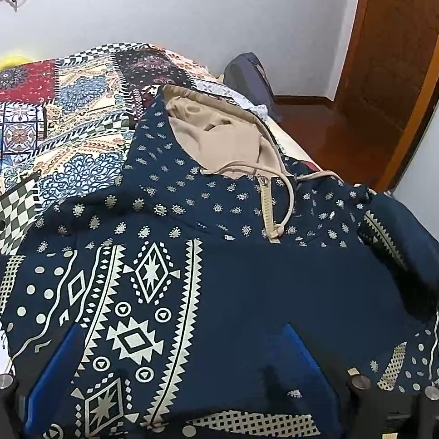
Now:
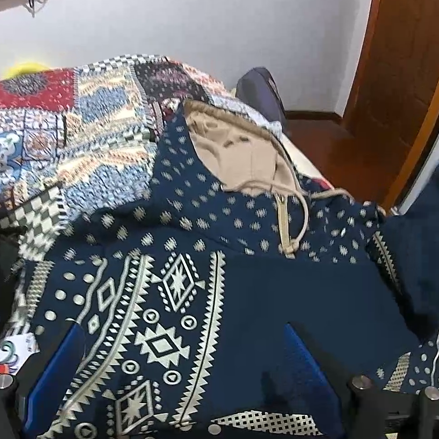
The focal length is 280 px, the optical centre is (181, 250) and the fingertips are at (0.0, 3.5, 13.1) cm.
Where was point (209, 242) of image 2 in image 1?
[186, 228]
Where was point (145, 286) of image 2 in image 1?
[117, 277]
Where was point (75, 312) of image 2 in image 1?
[46, 307]
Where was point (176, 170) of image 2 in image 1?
[153, 155]
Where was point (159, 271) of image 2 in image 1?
[131, 261]
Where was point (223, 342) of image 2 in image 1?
[199, 336]
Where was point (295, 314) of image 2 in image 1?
[281, 304]
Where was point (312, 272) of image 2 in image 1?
[298, 258]
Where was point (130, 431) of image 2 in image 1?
[99, 432]
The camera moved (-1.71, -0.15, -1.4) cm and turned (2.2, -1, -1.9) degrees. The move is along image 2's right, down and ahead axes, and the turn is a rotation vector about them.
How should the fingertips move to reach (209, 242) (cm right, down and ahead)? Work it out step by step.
Match in image 1: (186, 228)
Lens distortion: small
With the camera's turn undone = (186, 228) rotated by (-2.2, 1, 1.9) degrees = (191, 239)
Parallax in x = 191 - 209 = -18 px
Pixels from centre = 191 - 181 = 10 px
Depth = (focal length * move right - pixels from centre * move ahead) / parallax = (280 * (-1.71) - 10 * (-1.4)) / (-18) = (-478.8 - (-14)) / (-18) = -464.8 / (-18) = 25.8 cm
Right of the camera = (x - centre x) * depth / focal length = (209 - 181) * 25.8 / 280 = 2.6 cm
Down from the camera = (y - centre y) * depth / focal length = (242 - 250) * 25.8 / 280 = -0.7 cm
From the fingertips = (right, down, depth) - fingertips = (2.6, -0.7, 25.8) - (0.0, 3.5, 13.1) = (2.6, -4.2, 12.7) cm
Is that point where the fingertips would close? no
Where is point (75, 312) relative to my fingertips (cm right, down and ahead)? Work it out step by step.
Match in image 1: (46, 307)
Lens distortion: too large to triangulate
Depth by eye ~ 20.2 cm
Right of the camera ~ -8.2 cm
Down from the camera ~ 4.8 cm
From the fingertips = (right, down, depth) - fingertips = (-8.2, 4.8, 20.2) - (0.0, 3.5, 13.1) = (-8.2, 1.3, 7.1) cm
Is that point where the fingertips would close? no
